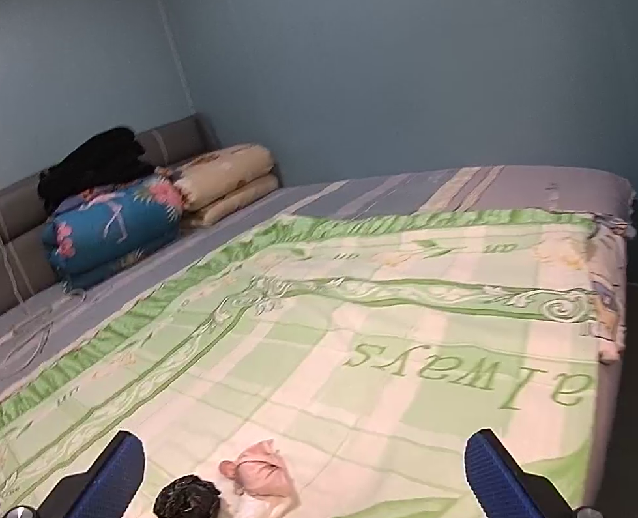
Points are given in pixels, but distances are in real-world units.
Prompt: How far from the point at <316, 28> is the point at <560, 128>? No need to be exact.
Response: Measured point to point, the point at <560, 128> and the point at <316, 28> are 121 centimetres apart.

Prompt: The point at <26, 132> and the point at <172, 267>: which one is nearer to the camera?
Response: The point at <26, 132> and the point at <172, 267> differ in depth, and the closer of them is the point at <172, 267>.

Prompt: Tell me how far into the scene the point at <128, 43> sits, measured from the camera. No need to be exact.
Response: The camera's distance to the point at <128, 43> comes out to 217 centimetres.

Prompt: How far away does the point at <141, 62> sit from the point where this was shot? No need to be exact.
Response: The estimated depth of the point at <141, 62> from the camera is 227 centimetres.

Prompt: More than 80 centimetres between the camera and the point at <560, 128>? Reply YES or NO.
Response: YES

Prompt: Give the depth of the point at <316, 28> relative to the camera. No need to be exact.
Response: In this image, the depth of the point at <316, 28> is roughly 176 centimetres.

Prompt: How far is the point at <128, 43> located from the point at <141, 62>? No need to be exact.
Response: Between the point at <128, 43> and the point at <141, 62>, the distance is 18 centimetres.

